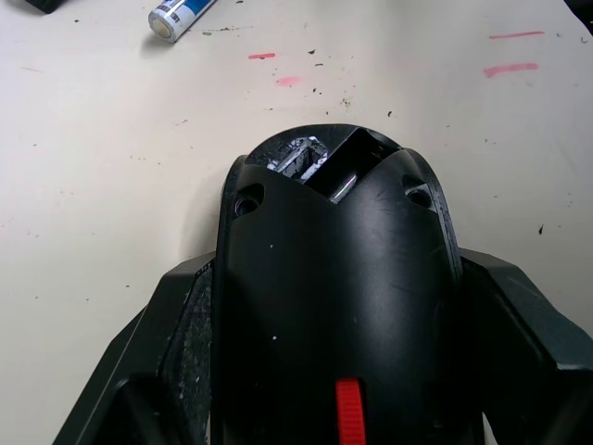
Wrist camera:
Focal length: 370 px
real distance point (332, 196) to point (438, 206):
2.7 cm
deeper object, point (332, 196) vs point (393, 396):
point (332, 196)
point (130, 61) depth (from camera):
16.1 cm
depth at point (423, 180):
9.3 cm
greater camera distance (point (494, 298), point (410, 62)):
point (410, 62)
